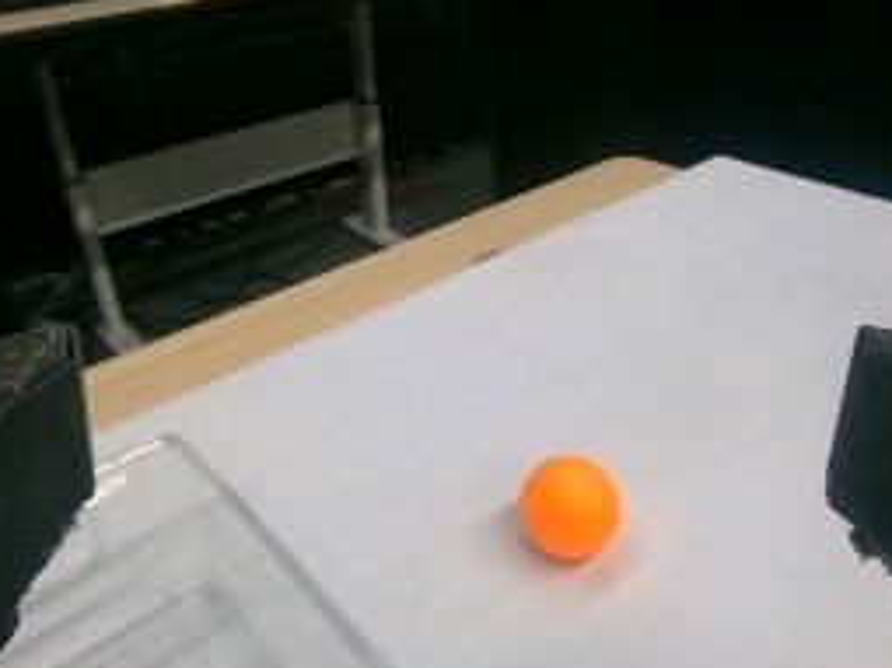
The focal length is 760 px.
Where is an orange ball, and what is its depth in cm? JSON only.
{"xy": [568, 491], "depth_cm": 29.6}
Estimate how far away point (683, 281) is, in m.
0.495
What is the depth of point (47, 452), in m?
0.077
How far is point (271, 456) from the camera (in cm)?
38.0
